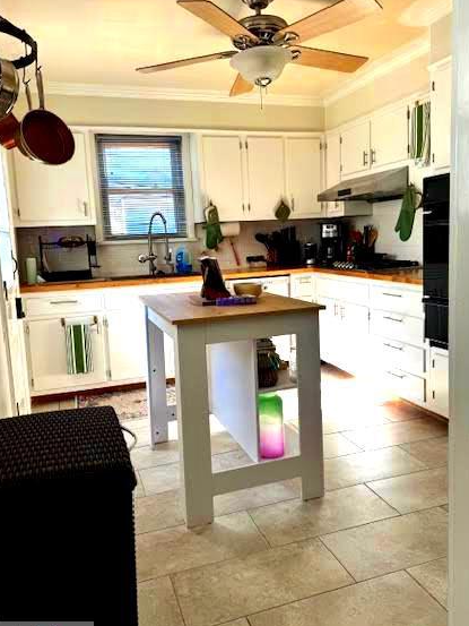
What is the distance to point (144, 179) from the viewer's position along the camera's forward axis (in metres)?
4.56

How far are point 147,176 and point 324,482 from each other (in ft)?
10.8

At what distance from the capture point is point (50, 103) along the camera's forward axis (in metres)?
4.09

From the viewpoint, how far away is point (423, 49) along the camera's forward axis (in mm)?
3461

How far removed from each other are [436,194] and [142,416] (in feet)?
8.19

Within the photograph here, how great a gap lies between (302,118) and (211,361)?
3034 mm

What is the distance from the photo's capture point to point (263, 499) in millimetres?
2339

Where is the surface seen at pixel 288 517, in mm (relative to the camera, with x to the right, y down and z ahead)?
(243, 911, 2165)

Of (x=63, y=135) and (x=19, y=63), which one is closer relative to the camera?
(x=19, y=63)

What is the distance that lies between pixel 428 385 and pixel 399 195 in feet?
5.72

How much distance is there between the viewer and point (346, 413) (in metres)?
3.39

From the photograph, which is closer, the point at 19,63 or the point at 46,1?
the point at 19,63

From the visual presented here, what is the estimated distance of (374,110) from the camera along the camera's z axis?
4.01m

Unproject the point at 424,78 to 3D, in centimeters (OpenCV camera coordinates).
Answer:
(142, -175, 351)

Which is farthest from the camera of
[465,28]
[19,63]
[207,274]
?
[207,274]

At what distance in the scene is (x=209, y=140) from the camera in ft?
14.5

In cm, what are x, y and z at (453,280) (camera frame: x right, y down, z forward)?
(28, -4, 61)

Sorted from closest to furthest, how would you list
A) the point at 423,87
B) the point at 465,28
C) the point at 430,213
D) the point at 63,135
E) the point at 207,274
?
the point at 465,28, the point at 63,135, the point at 207,274, the point at 430,213, the point at 423,87

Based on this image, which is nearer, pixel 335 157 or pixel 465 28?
pixel 465 28

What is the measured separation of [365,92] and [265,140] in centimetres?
100

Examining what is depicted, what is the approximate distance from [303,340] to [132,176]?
9.95ft

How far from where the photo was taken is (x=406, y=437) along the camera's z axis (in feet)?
9.65

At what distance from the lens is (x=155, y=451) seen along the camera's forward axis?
2.94 meters
